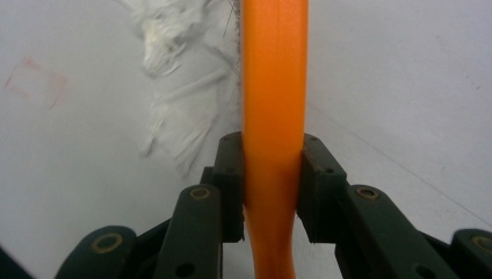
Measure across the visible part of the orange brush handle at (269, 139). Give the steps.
Physical span ≈ 2.0 cm
Opposite edges: (244, 139), (302, 139)
Apparent span = 302 - 244 = 58 px
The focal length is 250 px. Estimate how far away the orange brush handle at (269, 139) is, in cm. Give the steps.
Depth = focal length * physical span / apparent span = 250 * 2.0 / 58 = 8.6 cm
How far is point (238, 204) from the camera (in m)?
0.077
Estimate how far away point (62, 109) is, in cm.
18.0
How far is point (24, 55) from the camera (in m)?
0.189
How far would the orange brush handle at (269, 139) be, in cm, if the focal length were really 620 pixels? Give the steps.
Depth = focal length * physical span / apparent span = 620 * 2.0 / 58 = 21.4 cm
